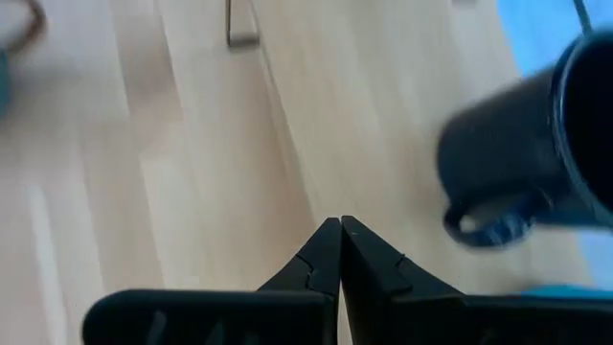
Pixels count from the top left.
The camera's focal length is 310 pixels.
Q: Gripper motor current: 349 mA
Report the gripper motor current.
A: The gripper motor current is 349 mA.
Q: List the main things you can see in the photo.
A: dark mug, wooden surface, black gripper, bits of blue
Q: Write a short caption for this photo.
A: Gripper over a wooden surface beside a tipped mug
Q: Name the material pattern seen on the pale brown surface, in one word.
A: woodgrain
Q: dist the point at (469, 242) to the black mug at (532, 163)? I need it in centimeters.
A: 5.0
